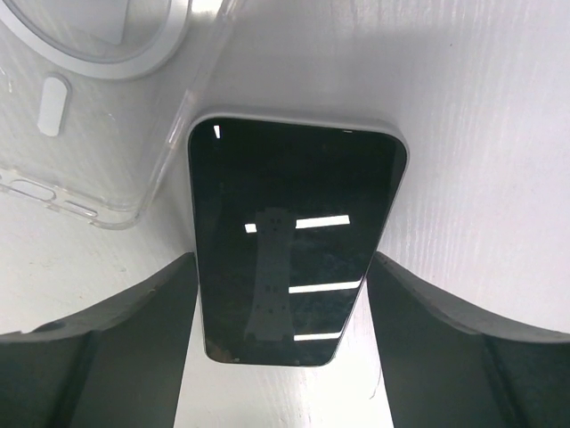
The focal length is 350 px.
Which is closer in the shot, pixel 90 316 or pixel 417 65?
pixel 90 316

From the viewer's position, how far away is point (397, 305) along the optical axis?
107mm

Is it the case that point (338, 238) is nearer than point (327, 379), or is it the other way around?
point (338, 238)

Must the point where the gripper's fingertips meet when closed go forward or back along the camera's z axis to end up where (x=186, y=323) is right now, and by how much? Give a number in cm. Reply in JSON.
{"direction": "back", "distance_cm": 2.2}

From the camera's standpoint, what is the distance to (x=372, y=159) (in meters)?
0.109

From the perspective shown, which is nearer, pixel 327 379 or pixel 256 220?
pixel 256 220

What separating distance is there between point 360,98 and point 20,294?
17.7cm

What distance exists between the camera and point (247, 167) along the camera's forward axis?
4.35 inches

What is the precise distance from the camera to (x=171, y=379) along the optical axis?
0.364 ft

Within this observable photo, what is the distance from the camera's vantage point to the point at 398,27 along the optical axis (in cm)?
9.7

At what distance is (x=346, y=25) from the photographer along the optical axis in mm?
97

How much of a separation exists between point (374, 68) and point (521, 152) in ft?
0.209

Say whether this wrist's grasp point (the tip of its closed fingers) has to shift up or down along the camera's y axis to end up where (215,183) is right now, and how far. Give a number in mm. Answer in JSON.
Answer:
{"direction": "up", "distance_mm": 29}

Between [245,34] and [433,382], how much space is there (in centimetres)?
10.3

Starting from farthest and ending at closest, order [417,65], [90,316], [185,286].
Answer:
[185,286] → [417,65] → [90,316]

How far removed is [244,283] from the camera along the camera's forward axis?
145 millimetres

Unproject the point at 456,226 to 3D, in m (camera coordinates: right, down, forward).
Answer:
(0.070, 0.003, 0.143)

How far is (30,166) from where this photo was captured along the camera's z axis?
0.400 feet

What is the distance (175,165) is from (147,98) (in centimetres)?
2.4

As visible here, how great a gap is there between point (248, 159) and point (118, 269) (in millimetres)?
89

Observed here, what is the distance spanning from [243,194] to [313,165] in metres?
0.025

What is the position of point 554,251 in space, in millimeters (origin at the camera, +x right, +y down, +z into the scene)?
(120, 15, 153)

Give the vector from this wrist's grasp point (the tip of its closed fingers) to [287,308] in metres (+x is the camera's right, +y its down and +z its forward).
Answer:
(0.002, 0.023, 0.006)

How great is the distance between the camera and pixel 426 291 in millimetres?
98

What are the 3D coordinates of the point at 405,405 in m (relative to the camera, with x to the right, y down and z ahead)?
(0.035, 0.054, 0.100)

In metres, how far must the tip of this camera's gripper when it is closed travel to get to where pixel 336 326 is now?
0.045

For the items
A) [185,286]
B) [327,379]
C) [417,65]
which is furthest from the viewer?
[327,379]
